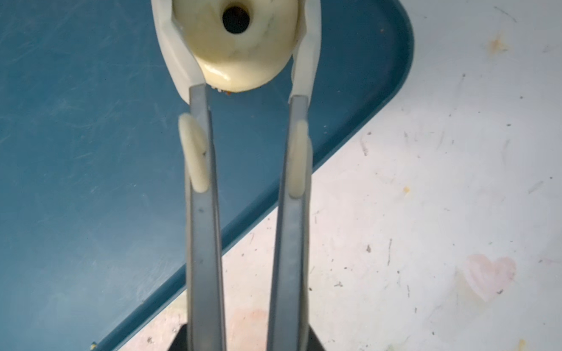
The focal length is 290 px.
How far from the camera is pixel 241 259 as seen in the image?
0.202m

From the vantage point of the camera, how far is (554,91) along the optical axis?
0.216 metres

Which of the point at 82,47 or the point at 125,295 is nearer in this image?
the point at 82,47

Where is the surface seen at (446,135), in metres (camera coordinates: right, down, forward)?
(0.109, -0.025, 0.210)

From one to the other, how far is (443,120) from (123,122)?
0.211m

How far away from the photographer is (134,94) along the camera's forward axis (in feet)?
0.562

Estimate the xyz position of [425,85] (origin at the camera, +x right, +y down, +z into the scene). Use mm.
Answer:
(92, -55, 204)

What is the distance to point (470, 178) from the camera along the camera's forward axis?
21.7 centimetres

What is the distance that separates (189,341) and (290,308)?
0.027 m

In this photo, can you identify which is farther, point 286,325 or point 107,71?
point 107,71

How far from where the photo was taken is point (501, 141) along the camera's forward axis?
0.216m

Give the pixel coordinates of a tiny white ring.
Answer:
(234, 18)

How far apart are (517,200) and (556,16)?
0.112 m

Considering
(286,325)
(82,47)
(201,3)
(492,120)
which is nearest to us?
(286,325)

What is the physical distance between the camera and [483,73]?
20.8cm

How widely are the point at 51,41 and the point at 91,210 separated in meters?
0.103

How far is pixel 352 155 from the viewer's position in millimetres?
203

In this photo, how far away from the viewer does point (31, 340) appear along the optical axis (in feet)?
0.607
